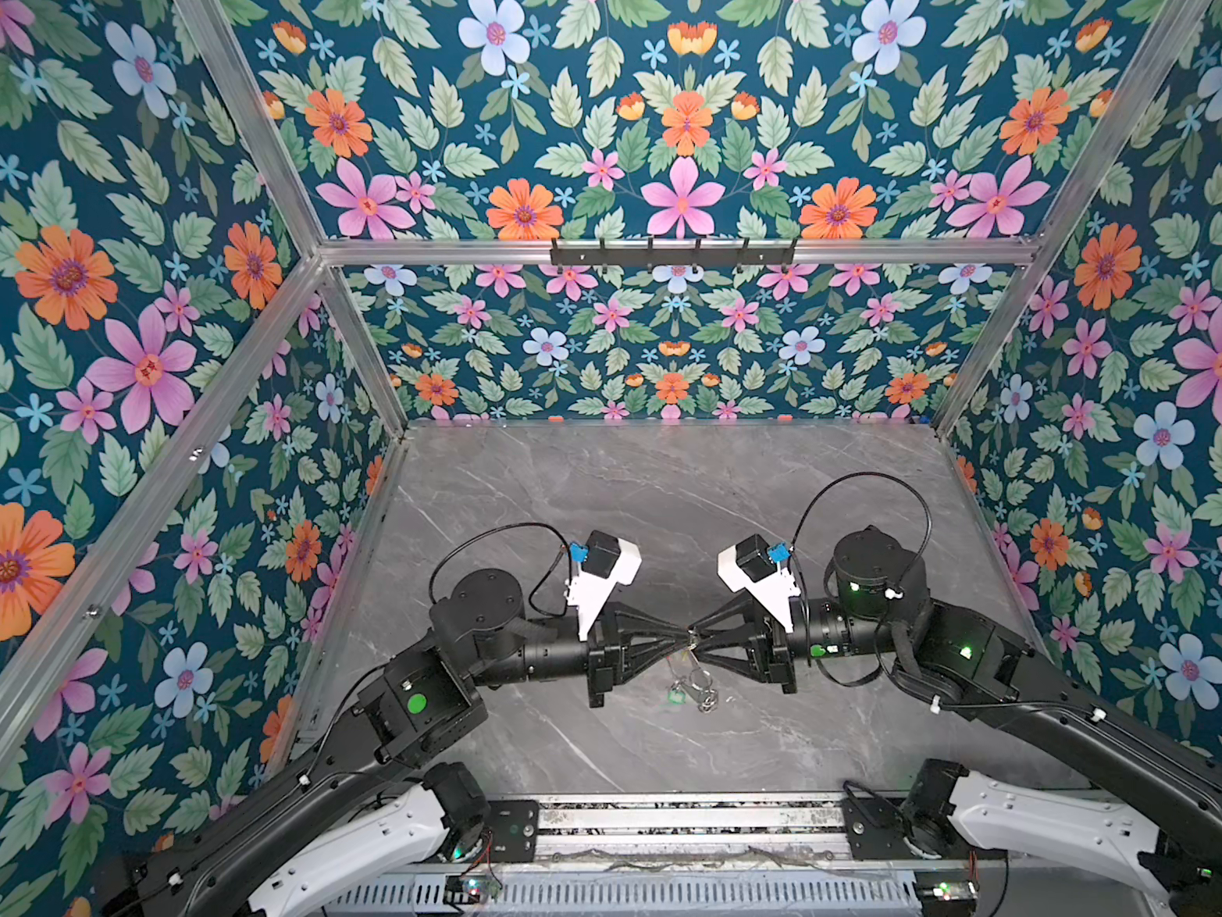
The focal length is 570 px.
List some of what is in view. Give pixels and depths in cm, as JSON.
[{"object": "black hook rail", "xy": [648, 254], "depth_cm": 93.6}, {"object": "aluminium base rail", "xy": [760, 855], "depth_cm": 73.9}]
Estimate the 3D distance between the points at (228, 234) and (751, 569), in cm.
82.5
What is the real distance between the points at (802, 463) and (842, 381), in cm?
19.4
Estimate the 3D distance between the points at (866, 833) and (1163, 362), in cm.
73.0
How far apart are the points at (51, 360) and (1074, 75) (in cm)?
125.4
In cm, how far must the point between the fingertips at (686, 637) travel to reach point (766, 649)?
7.6
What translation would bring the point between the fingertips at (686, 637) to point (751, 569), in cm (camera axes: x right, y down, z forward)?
5.5, -7.3, -4.1
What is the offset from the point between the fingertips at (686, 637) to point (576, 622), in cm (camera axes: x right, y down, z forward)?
-10.3, -2.3, -3.5
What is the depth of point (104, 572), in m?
0.563
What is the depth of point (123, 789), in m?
0.627
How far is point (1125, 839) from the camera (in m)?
0.497
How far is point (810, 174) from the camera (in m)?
0.868
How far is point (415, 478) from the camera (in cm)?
115.8
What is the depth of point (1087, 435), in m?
0.884
